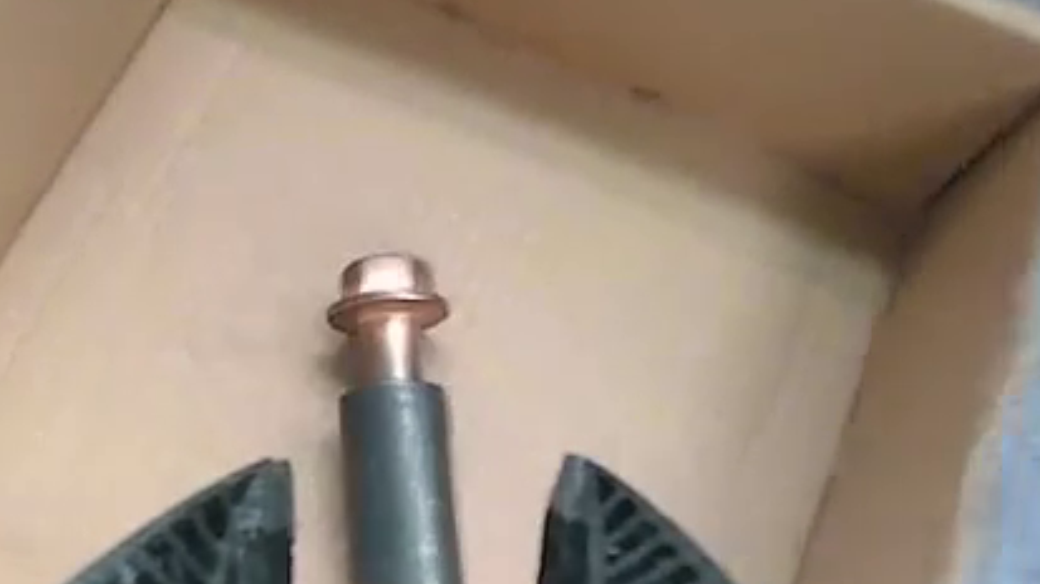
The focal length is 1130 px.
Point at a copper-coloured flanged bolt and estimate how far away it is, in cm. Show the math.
Pixel: (394, 414)
Edges: (348, 498), (451, 492)
Size in pixels = sqrt((451 - 348)^2 + (498 - 492)^2) = 103 px
Real size ≈ 1.6 cm
Depth = focal length * real size / size in pixels = 1130 * 1.6 / 103 = 17.6 cm
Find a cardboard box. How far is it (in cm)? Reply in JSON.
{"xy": [723, 167], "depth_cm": 21.5}
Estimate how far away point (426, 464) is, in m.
0.178
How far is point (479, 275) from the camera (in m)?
0.206
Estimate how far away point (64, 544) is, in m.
0.186
